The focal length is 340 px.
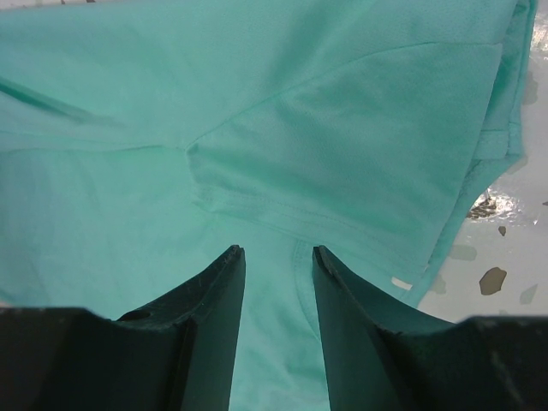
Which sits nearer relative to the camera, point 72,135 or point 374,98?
point 374,98

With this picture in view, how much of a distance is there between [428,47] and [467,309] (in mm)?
158

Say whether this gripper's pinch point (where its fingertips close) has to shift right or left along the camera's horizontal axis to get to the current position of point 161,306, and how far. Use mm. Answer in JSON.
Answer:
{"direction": "left", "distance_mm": 26}

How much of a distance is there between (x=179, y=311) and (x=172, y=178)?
0.634 ft

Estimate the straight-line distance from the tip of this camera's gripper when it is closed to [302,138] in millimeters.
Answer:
85

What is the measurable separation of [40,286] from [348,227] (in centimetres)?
36.8

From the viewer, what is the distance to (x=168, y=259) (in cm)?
29.1

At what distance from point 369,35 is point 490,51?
2.26 inches

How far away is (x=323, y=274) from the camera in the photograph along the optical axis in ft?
0.373

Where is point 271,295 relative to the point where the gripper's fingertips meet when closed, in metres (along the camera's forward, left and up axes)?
(0.116, 0.006, -0.049)

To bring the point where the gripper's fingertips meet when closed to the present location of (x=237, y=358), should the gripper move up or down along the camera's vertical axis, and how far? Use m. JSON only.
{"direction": "down", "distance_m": 0.119}

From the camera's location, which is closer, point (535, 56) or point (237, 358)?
point (535, 56)

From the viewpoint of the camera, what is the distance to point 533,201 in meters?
0.176

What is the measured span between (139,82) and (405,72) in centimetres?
17.2

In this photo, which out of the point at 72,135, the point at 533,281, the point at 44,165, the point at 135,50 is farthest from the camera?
the point at 44,165

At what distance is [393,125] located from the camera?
0.185m

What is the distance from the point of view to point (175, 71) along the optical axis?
0.713ft

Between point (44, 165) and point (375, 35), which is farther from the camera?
point (44, 165)

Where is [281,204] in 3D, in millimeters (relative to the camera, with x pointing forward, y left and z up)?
(229, 0, 4)

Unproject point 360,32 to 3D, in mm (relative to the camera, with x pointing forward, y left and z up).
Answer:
(173, -41, 92)

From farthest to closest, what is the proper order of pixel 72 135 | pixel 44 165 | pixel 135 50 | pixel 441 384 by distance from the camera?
pixel 44 165 > pixel 72 135 > pixel 135 50 > pixel 441 384

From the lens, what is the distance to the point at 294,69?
191mm

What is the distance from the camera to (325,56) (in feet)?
0.600

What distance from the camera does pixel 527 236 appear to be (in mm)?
184

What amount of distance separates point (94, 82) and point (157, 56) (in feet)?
0.203

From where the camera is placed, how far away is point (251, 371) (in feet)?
1.023

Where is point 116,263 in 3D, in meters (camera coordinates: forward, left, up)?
(0.318, 0.156, -0.050)
